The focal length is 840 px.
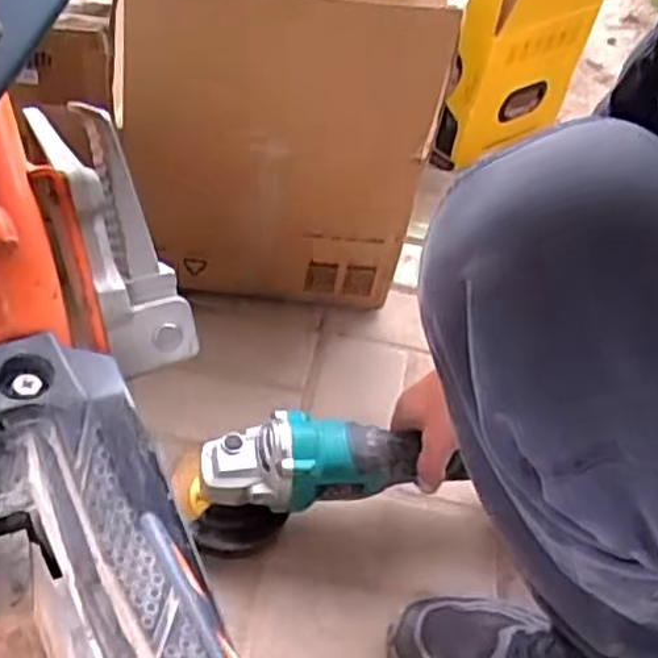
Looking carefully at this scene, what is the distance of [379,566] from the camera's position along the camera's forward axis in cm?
72.0

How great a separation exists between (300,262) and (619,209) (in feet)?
1.89

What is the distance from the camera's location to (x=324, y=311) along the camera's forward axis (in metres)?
0.93

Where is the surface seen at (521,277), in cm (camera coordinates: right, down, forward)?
(7.6, -2.1, 34.2)

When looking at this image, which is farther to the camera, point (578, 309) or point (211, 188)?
point (211, 188)

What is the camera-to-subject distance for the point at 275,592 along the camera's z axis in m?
0.68

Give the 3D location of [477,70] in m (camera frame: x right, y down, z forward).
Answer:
(0.197, -0.349, 1.147)

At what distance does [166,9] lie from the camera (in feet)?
2.27

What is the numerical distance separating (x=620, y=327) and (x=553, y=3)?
0.91m

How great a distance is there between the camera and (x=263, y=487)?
2.170 ft

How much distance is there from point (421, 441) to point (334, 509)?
4.81 inches

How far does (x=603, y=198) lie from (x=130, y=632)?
24.0cm

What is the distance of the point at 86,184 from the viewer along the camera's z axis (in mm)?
315

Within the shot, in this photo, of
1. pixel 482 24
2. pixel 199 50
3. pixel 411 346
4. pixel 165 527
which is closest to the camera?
pixel 165 527

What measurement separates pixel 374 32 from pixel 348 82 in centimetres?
5.4

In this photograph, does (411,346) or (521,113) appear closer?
(411,346)

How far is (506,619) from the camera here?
637 mm

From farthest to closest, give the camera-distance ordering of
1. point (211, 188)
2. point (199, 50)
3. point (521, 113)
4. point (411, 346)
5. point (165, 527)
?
point (521, 113), point (411, 346), point (211, 188), point (199, 50), point (165, 527)

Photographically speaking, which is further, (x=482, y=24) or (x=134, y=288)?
(x=482, y=24)

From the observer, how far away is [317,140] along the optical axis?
2.613 ft

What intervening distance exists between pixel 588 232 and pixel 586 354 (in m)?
0.05

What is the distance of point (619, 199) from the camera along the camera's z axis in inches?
13.28

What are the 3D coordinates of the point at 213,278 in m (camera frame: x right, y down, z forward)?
(-0.126, -0.055, 0.906)
